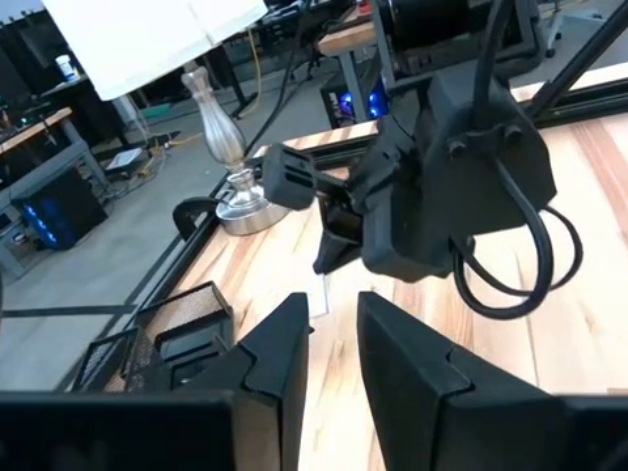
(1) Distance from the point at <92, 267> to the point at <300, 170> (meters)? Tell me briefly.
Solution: approx 2.85 m
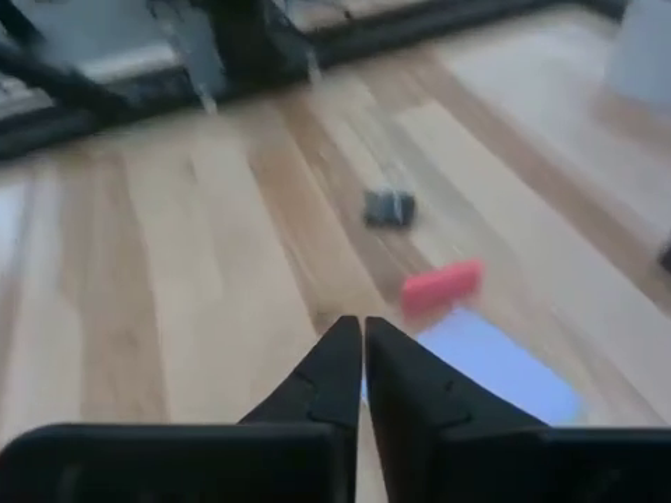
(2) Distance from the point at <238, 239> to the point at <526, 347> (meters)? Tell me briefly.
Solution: approx 0.19 m
